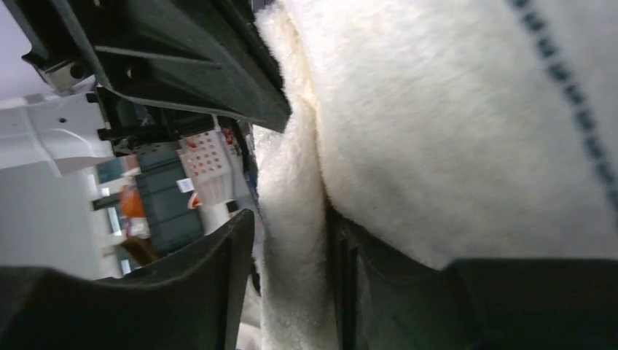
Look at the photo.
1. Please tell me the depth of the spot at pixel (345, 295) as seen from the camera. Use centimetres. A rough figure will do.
Its depth is about 11 cm.
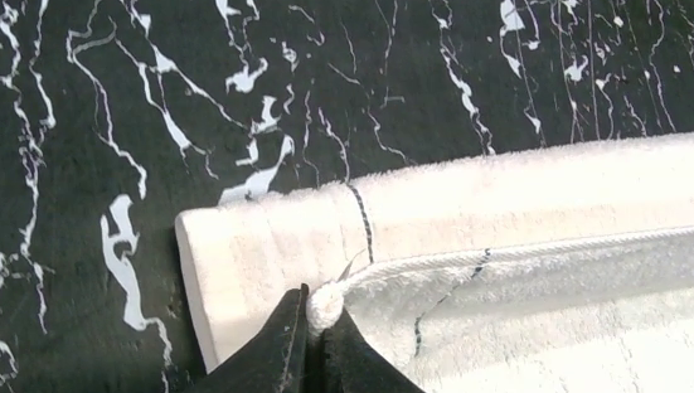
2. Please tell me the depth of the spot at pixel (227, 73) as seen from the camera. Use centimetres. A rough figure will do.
Its depth is about 24 cm.
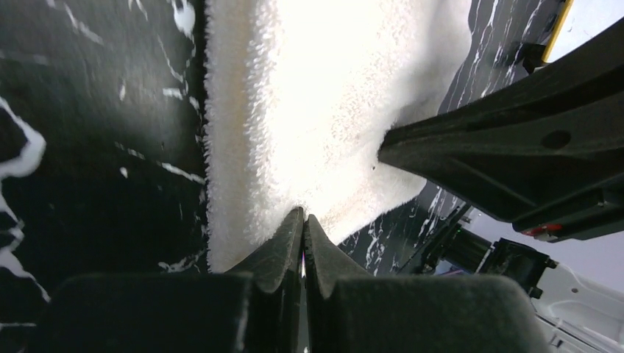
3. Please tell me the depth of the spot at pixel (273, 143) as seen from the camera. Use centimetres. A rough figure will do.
Its depth is about 11 cm.
